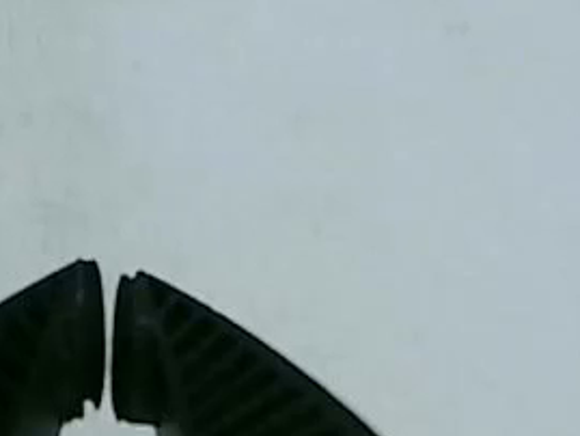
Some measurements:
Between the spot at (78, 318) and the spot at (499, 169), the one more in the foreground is the spot at (78, 318).
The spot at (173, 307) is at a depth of 0.128 m.
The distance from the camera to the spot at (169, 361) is 0.117 m.
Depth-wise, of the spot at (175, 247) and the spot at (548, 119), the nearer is the spot at (175, 247).
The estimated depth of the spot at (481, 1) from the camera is 0.349 m.
